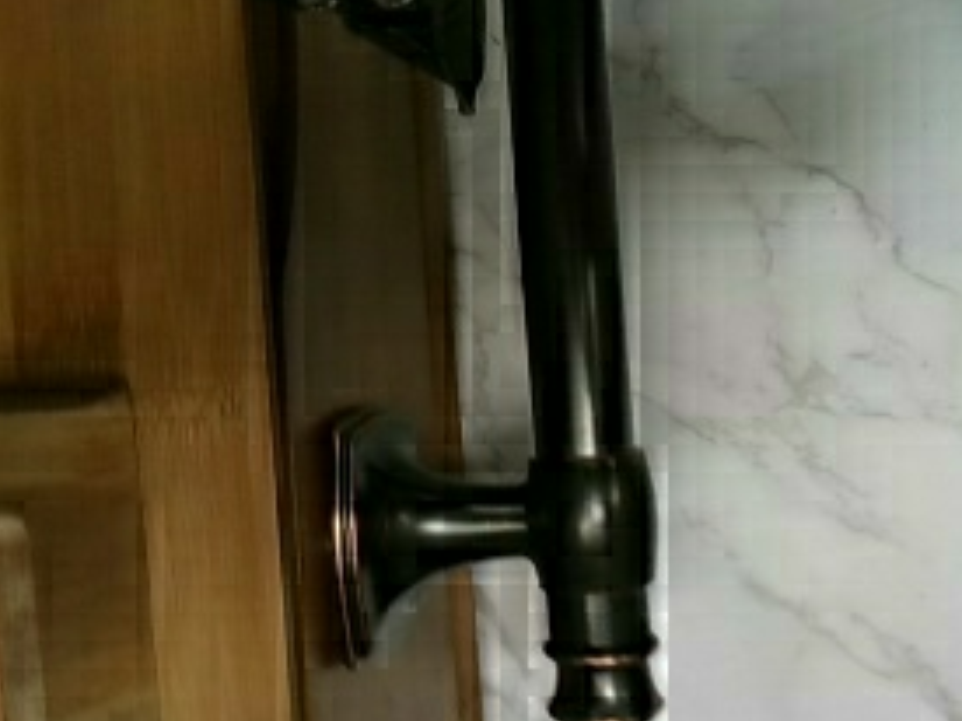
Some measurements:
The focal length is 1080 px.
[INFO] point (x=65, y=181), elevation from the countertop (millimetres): 128
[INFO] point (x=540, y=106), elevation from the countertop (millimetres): 83
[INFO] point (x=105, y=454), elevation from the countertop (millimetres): 137
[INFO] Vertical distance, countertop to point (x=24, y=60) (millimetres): 128
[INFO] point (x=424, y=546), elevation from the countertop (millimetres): 88
